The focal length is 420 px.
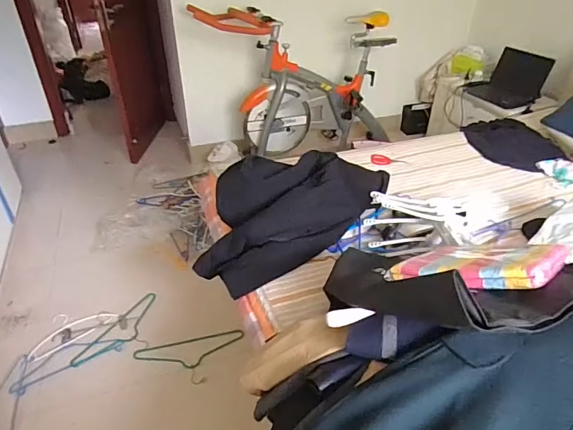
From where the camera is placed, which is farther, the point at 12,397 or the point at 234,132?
the point at 234,132

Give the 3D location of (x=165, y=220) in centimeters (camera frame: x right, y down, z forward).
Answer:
(-64.7, 2.8, 226.5)

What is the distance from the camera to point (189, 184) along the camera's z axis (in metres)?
2.502

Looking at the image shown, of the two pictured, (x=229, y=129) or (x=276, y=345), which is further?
(x=229, y=129)

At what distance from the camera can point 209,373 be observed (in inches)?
61.74

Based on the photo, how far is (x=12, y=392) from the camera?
149.8 centimetres

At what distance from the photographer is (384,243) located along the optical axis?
1.423m

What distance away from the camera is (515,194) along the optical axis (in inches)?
70.54

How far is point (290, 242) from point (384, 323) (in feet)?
1.687

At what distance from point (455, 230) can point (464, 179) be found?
0.688 metres

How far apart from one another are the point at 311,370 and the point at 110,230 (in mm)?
1657

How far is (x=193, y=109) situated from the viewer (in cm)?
280.4

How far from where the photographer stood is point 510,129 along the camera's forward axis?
7.224 feet

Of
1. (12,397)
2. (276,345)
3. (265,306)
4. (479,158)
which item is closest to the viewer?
(276,345)

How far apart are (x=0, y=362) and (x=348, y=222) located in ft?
4.719

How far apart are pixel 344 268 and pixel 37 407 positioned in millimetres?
1204

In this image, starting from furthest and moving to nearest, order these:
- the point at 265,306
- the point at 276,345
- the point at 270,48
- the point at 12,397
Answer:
the point at 270,48 → the point at 12,397 → the point at 265,306 → the point at 276,345

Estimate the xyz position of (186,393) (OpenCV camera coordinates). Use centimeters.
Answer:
(-35.7, 63.8, 151.3)

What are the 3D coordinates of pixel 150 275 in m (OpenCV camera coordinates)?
(-0.648, 0.288, 2.019)

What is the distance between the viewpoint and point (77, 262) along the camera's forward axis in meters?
2.108

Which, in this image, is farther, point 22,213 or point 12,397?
point 22,213

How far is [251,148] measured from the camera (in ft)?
8.958

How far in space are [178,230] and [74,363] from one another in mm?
822
